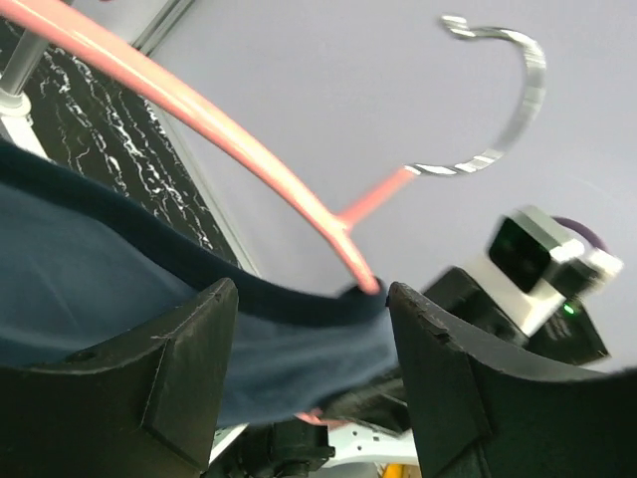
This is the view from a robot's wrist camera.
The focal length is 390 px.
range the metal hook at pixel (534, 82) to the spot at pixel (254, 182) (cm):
53
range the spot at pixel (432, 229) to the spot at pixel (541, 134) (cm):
22
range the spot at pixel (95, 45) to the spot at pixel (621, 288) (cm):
74
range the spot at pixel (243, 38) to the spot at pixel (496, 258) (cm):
70
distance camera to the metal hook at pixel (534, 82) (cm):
58
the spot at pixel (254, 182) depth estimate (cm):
82
